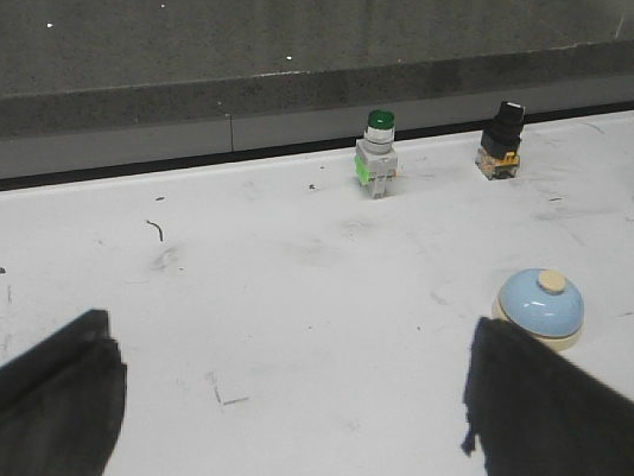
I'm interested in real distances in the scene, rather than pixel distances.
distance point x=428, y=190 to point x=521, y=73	17.3 centimetres
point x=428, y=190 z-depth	57.7 centimetres
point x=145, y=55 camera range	55.9 centimetres
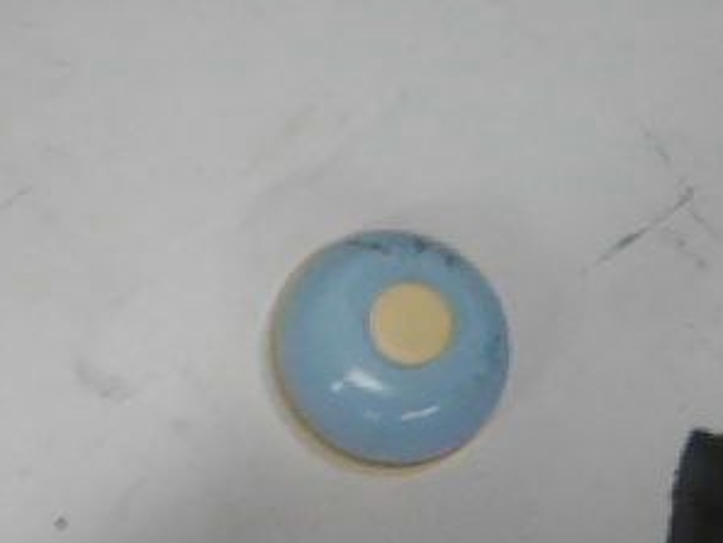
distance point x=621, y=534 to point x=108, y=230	15.4 centimetres
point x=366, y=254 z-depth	28.4 centimetres
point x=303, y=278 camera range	28.9 centimetres
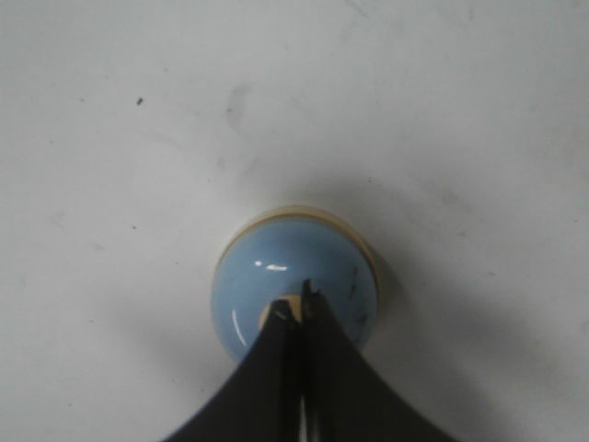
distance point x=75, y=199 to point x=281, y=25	10.3 centimetres
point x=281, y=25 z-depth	16.6 centimetres
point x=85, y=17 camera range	16.9 centimetres
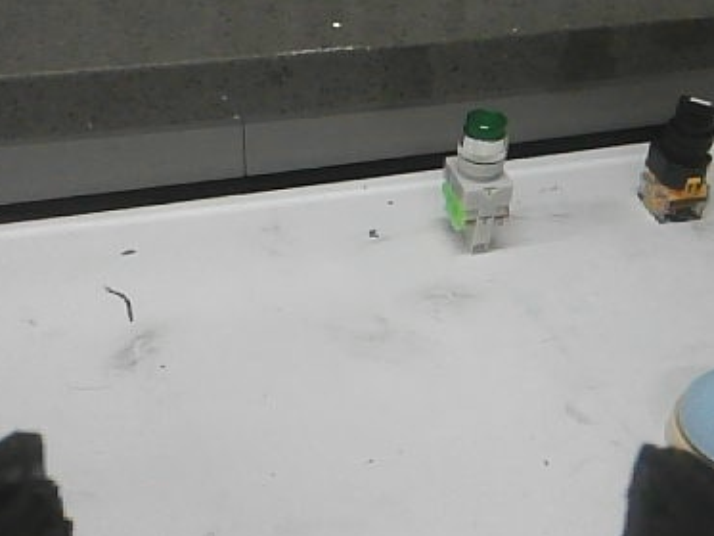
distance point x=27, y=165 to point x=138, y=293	10.8 centimetres
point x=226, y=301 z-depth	51.8 centimetres
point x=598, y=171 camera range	63.3 centimetres
